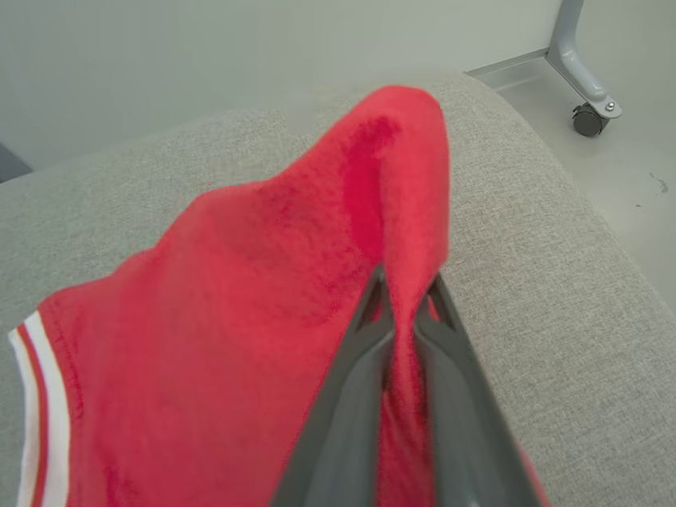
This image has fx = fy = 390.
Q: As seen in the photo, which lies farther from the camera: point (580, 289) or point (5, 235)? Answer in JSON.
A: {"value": "point (5, 235)"}
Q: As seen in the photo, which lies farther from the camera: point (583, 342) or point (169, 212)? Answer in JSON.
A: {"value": "point (169, 212)"}
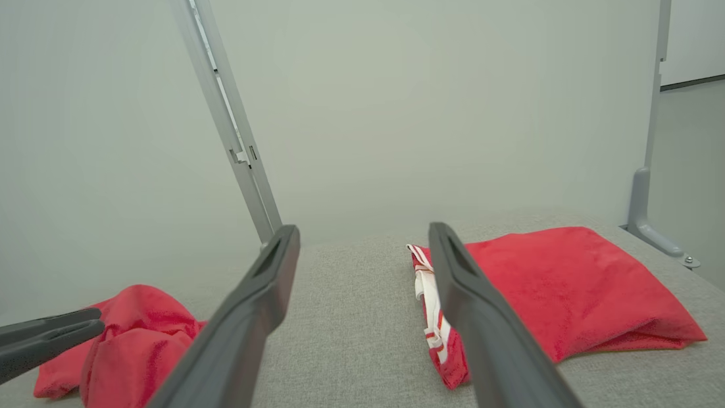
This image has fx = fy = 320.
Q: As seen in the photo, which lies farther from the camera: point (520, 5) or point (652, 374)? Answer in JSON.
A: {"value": "point (520, 5)"}
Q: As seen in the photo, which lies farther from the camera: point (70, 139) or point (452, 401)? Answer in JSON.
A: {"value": "point (70, 139)"}
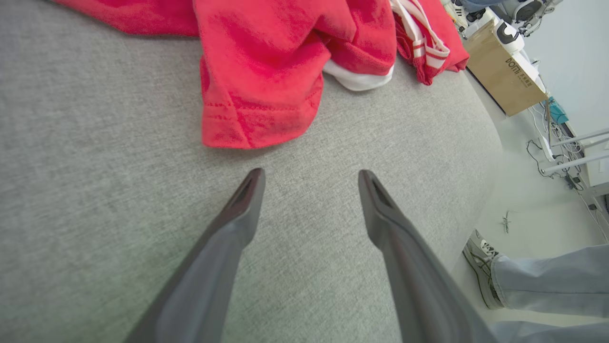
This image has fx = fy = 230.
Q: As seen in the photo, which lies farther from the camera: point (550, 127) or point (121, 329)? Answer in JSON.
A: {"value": "point (550, 127)"}
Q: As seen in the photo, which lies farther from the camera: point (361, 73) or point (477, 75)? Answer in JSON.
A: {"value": "point (477, 75)"}
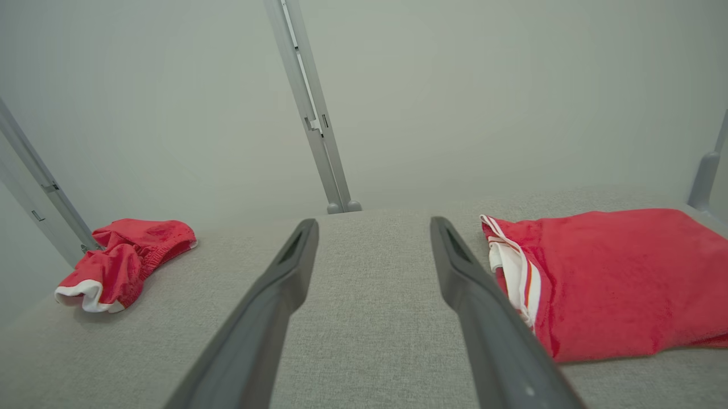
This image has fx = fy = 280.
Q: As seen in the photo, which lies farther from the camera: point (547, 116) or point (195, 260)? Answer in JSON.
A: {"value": "point (547, 116)"}
